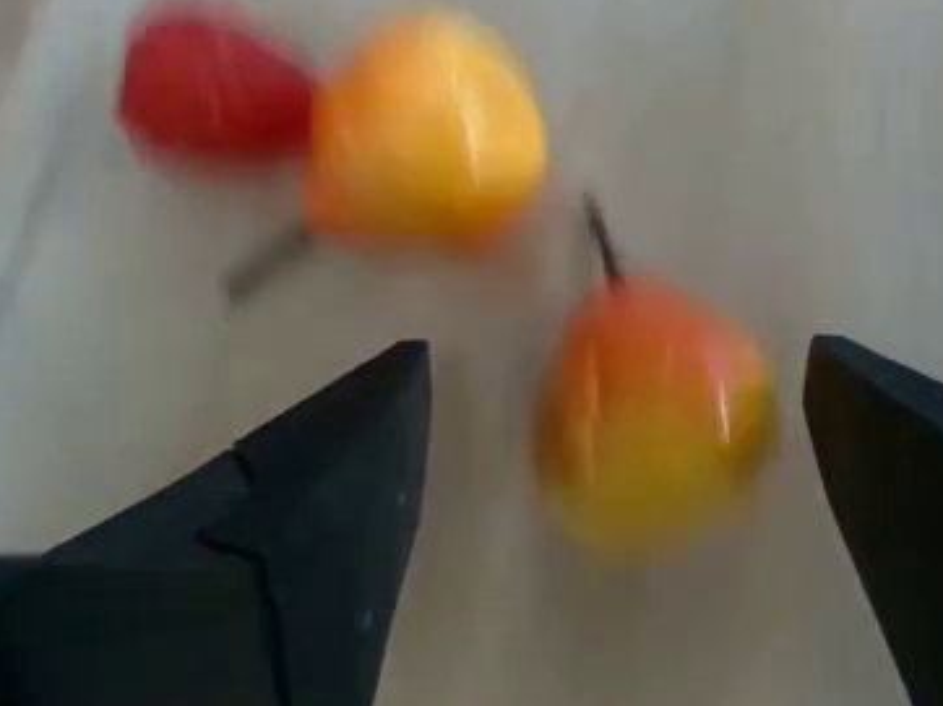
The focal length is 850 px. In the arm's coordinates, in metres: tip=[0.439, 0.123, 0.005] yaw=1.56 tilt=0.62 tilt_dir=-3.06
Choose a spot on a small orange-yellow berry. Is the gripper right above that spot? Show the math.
Small orange-yellow berry: pixel (647, 415)
Where the gripper would land: (640, 383)
Offset right in the image ≈ 0.000 m
Offset up in the image ≈ -0.005 m
Image right, in the arm's axes = (cos(yaw), sin(yaw)) = (cos(1.56), sin(1.56)) = (0.011, 1.000)
Image up, in the arm's axes = (-sin(yaw), cos(yaw)) = (-1.000, 0.011)
Move = offset right · image right + offset up · image up = 0.000 · (0.011, 1.000) + (-0.005) · (-1.000, 0.011) = (0.005, 0.000) m
Target = tip + move = (0.439, 0.123) + (0.005, 0.000) = (0.444, 0.123) m
Distance to move = √(0.005² + 0.000²) = 0.005 m
Lined up (within 0.02 m)? 0.005 < 0.02, so yes
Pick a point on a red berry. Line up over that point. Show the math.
Red berry: pixel (212, 87)
Where the gripper would land: (640, 383)
Offset right in the image ≈ -0.056 m
Offset up in the image ≈ 0.038 m
Image right, in the arm's axes = (cos(yaw), sin(yaw)) = (cos(1.56), sin(1.56)) = (0.011, 1.000)
Image up, in the arm's axes = (-sin(yaw), cos(yaw)) = (-1.000, 0.011)
Move = offset right · image right + offset up · image up = -0.056 · (0.011, 1.000) + 0.038 · (-1.000, 0.011) = (-0.039, -0.056) m
Target = tip + move = (0.439, 0.123) + (-0.039, -0.056) = (0.400, 0.067) m
Distance to move = √((-0.039)² + (-0.056)²) = 0.068 m
Lined up already (within 0.02 m)? 0.068 ≥ 0.02, so no
